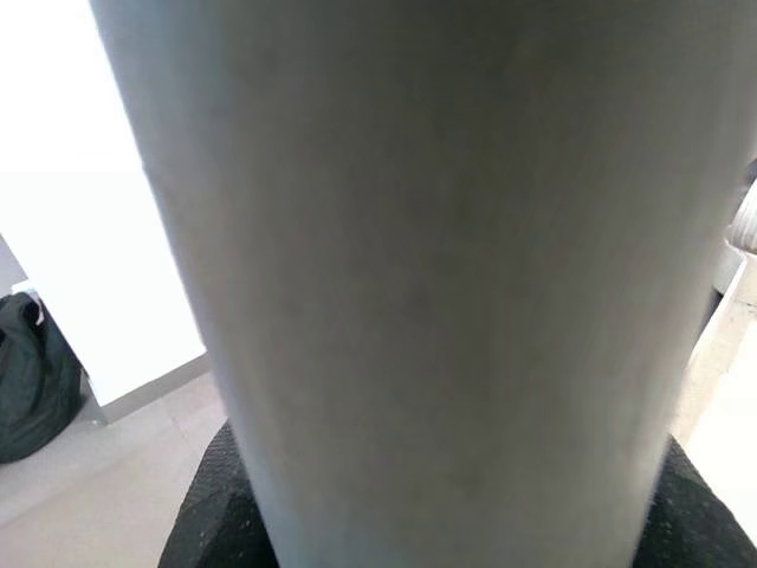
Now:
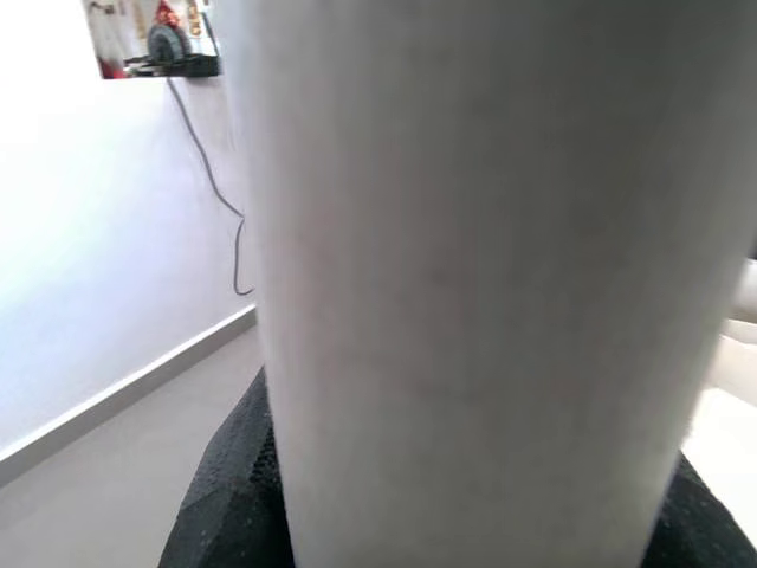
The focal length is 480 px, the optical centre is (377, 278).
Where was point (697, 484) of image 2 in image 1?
on the gripper
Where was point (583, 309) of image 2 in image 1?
out of view
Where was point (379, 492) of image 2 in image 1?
out of view
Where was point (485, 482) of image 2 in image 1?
out of view
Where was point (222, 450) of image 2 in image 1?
on the gripper
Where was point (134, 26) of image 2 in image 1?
out of view
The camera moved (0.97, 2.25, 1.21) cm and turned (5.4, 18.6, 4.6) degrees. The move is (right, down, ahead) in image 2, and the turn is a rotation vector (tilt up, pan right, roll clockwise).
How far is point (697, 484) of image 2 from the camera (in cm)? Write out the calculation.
Match in image 1: it moves with the camera, so can't triangulate
Estimated depth ≈ 6.5 cm
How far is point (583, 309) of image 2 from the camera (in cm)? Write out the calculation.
Match in image 1: out of view, so can't triangulate
Estimated depth ≈ 4.6 cm
